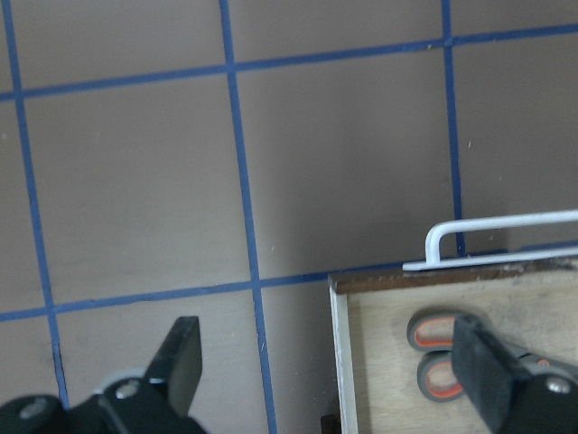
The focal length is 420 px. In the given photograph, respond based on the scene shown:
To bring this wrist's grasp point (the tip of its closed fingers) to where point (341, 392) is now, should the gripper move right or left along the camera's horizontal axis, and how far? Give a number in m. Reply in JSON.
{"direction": "right", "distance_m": 0.025}

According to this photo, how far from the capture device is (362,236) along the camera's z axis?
48.3cm

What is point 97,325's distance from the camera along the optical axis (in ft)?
1.596

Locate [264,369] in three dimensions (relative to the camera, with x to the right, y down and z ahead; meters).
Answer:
(-0.037, 0.179, 0.492)

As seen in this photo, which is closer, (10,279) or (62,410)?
(62,410)

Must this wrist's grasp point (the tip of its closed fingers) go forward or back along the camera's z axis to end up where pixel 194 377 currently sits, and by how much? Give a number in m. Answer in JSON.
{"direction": "back", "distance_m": 0.024}

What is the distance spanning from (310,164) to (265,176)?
0.171 ft

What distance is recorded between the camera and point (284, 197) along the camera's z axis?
1.572ft

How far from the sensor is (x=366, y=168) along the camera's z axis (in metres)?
0.478

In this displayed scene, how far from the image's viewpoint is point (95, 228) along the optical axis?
1.572 ft

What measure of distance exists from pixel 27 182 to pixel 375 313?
1.333ft

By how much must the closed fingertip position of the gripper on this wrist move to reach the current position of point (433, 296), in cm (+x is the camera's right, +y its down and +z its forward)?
(11.1, 3.2, 21.6)

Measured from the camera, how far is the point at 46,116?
1.543 feet

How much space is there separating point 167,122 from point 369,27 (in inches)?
9.78

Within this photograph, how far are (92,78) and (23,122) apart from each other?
0.306 ft

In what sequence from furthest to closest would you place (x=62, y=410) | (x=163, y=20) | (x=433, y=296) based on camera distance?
(x=163, y=20) > (x=433, y=296) > (x=62, y=410)

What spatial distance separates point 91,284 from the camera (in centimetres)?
48.3

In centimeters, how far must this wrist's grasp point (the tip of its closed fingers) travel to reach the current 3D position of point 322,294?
33.3

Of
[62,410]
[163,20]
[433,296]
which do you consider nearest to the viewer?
[62,410]

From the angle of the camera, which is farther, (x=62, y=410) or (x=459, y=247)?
(x=459, y=247)

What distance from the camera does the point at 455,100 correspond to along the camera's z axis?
0.474m

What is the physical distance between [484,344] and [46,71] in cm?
51.8

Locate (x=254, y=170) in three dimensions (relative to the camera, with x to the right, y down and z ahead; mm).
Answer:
(-47, -51, 477)

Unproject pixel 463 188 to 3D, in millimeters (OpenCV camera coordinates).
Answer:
(191, -31, 481)

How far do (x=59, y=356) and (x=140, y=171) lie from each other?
0.236 meters

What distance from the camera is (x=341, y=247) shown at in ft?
1.587

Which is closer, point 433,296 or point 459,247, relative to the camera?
point 433,296
